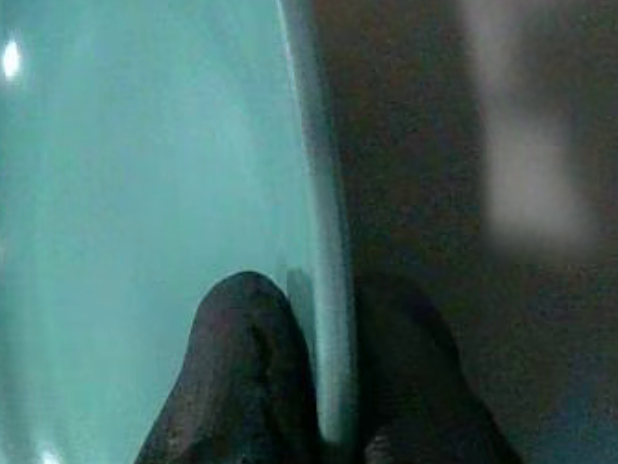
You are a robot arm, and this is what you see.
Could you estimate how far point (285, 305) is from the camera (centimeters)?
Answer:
It's 8.2 cm away.
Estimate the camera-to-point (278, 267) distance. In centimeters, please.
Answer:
The depth is 10.4 cm.
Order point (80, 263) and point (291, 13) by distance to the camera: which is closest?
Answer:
Point (291, 13) is the nearer one.
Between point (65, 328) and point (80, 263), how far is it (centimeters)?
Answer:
I get 2.3 cm.
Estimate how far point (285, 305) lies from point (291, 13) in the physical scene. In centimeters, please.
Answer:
Around 3.1 cm.
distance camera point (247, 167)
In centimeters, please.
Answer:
Roughly 11.6 cm from the viewpoint.
